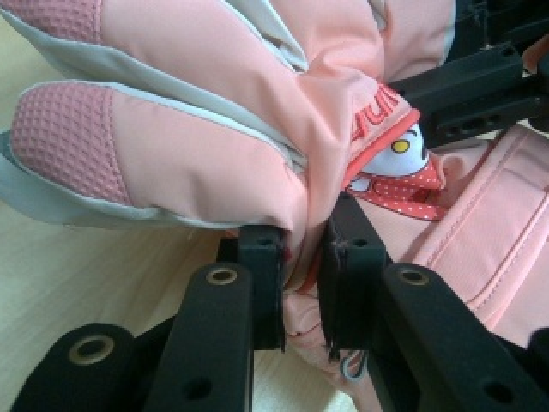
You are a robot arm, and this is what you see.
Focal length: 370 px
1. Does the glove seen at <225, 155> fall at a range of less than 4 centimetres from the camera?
no
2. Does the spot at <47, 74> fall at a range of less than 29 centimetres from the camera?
yes
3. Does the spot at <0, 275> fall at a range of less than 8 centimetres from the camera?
no
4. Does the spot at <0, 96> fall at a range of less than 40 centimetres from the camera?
yes
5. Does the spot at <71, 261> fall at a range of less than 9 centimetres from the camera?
no
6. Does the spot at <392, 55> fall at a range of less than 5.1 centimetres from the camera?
no
